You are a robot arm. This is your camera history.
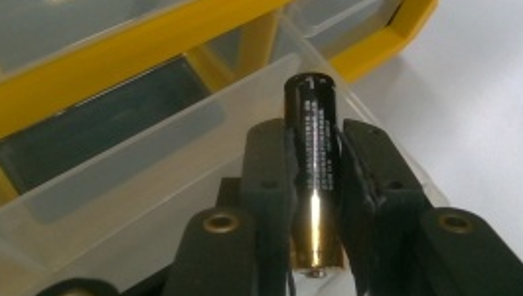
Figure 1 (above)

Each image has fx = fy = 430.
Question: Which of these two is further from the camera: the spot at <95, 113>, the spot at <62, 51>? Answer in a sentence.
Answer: Of the pair the spot at <95, 113> and the spot at <62, 51>, the one farther out is the spot at <95, 113>.

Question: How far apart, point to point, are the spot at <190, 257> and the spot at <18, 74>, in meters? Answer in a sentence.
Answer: The estimated distance from the spot at <18, 74> to the spot at <190, 257> is 0.078 metres.

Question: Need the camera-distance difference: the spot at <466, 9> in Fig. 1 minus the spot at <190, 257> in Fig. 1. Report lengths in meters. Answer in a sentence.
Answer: The spot at <466, 9> in Fig. 1 is more remote from the camera than the spot at <190, 257> in Fig. 1 by 0.271 metres.

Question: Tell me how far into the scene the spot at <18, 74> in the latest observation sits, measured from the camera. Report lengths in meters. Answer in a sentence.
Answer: The picture puts the spot at <18, 74> in the latest observation at a depth of 0.111 metres.

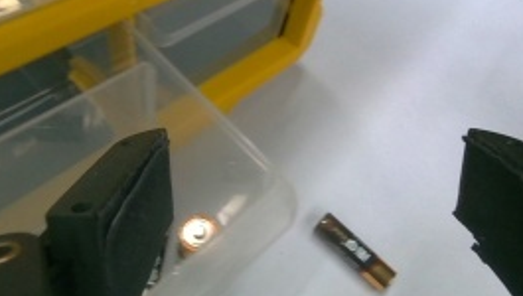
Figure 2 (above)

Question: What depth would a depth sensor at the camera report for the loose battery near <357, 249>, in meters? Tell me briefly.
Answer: The depth of the loose battery near <357, 249> is 0.232 metres.

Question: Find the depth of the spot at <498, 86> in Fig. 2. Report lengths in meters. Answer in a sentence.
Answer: From the lens, the spot at <498, 86> in Fig. 2 is about 0.344 metres away.

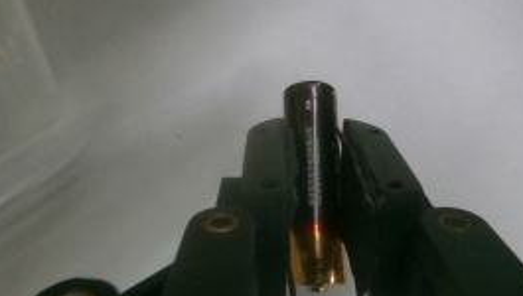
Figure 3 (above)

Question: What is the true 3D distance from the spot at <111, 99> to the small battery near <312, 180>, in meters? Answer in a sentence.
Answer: The 3D distance between the spot at <111, 99> and the small battery near <312, 180> comes to 0.074 metres.

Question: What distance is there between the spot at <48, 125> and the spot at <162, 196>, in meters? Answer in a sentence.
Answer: The spot at <48, 125> and the spot at <162, 196> are 0.040 metres apart.

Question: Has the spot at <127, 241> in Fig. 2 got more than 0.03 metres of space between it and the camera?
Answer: yes

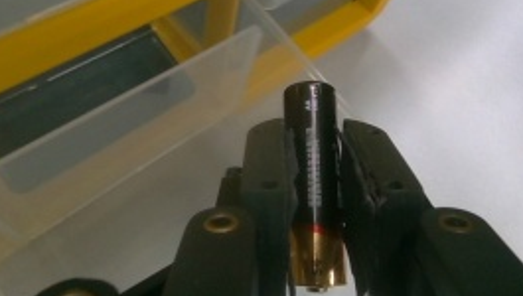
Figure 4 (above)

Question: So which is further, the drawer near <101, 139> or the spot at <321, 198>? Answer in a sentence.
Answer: Seen from the camera, of the drawer near <101, 139> and the spot at <321, 198> the further one is the drawer near <101, 139>.

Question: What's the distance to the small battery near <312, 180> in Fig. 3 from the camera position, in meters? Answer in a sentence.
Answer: The small battery near <312, 180> in Fig. 3 sits 0.096 metres from the camera.

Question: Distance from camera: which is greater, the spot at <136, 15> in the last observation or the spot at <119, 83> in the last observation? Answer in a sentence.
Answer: Comparing the spot at <119, 83> in the last observation and the spot at <136, 15> in the last observation, the more distant object is the spot at <119, 83> in the last observation.

